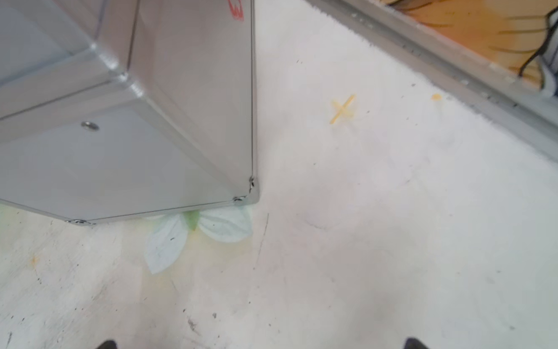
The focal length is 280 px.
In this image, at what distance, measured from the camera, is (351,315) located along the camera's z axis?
0.494ft

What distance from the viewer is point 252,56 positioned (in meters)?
0.236

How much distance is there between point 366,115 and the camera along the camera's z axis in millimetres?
195

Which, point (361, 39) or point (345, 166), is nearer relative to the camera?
point (345, 166)

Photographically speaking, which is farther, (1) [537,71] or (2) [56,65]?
(1) [537,71]

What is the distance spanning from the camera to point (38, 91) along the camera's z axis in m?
0.082

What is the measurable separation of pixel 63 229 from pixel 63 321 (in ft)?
0.243

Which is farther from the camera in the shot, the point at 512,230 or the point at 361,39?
the point at 361,39

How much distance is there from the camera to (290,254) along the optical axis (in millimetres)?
172

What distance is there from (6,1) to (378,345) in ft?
0.588

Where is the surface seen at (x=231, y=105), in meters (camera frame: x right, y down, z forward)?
(-0.029, -0.038, 0.169)

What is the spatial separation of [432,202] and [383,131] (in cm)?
5.0

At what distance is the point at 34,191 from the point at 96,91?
112mm

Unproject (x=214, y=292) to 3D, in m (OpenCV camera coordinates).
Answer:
(-0.042, 0.071, 0.175)

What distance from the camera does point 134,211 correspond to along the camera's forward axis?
186mm

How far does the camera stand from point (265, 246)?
177 mm

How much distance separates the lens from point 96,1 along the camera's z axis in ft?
0.256

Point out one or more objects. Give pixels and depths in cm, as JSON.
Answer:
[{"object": "silver metal case", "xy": [81, 79], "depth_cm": 7.9}]
